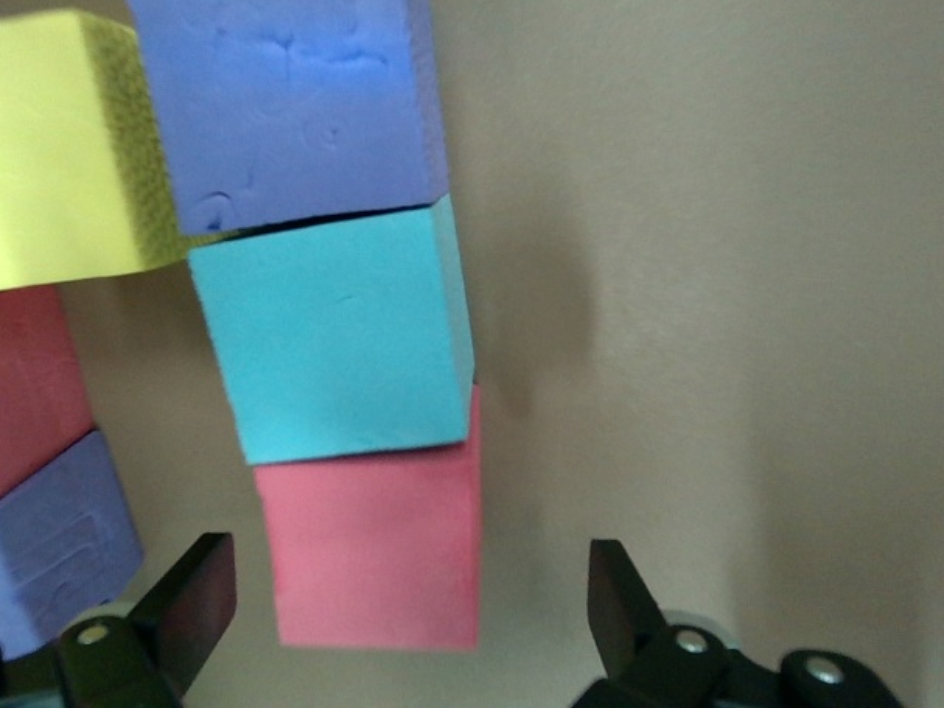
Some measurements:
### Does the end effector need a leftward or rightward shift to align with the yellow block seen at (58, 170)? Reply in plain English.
Confirmed: left.

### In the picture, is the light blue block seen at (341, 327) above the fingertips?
Yes.

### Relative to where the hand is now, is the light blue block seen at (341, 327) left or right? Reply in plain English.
I'd say left.

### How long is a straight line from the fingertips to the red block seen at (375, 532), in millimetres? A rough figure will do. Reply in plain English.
About 15 mm straight-line.

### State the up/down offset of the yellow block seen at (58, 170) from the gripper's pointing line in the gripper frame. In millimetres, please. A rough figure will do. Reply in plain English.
I'd say 105 mm up.

